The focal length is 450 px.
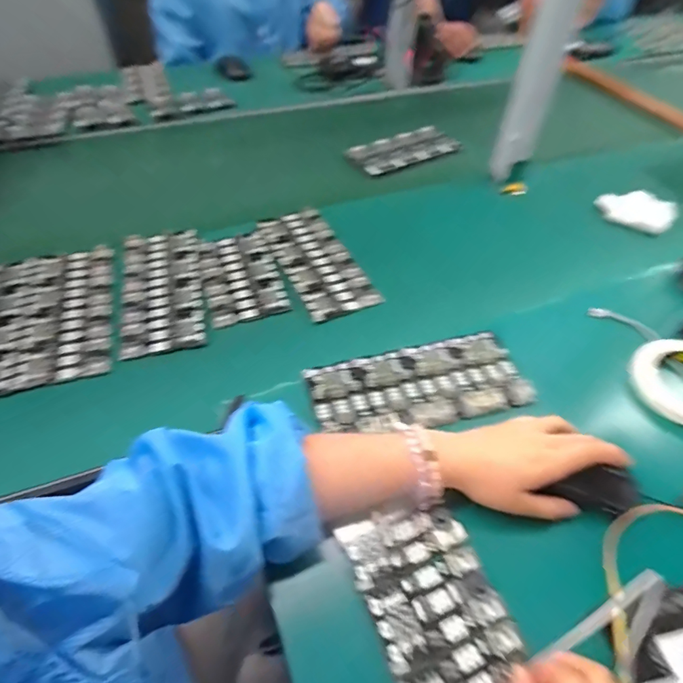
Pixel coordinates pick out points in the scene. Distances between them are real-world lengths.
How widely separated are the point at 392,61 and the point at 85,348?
0.918 meters

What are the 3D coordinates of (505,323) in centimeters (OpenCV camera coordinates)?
(20.8, -2.3, 57.1)

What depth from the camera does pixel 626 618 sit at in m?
0.313

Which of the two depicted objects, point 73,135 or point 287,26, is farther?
point 287,26

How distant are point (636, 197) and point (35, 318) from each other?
35.45 inches

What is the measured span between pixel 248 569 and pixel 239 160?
3.086 ft

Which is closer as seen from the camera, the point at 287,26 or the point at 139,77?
the point at 139,77

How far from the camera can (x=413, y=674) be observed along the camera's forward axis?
12.34 inches

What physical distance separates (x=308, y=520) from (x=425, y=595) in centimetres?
10.9

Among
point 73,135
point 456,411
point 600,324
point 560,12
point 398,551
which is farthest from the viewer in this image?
point 73,135

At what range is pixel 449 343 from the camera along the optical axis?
1.666ft

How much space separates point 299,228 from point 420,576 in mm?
501

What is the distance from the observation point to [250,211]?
45.16 inches

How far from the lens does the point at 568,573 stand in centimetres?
36.0

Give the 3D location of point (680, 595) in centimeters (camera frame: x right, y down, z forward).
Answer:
(25.2, 18.9, 33.3)

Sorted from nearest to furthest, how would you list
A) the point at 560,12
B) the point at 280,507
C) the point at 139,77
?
1. the point at 280,507
2. the point at 560,12
3. the point at 139,77

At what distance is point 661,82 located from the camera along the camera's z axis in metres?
1.238

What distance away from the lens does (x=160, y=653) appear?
1.567 feet

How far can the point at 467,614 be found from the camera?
1.112 feet

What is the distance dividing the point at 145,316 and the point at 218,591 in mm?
356

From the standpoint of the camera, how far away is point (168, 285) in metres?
0.599

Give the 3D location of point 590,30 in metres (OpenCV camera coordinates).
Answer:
(0.738, -0.923, 1.329)

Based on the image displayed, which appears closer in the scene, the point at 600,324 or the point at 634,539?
the point at 634,539
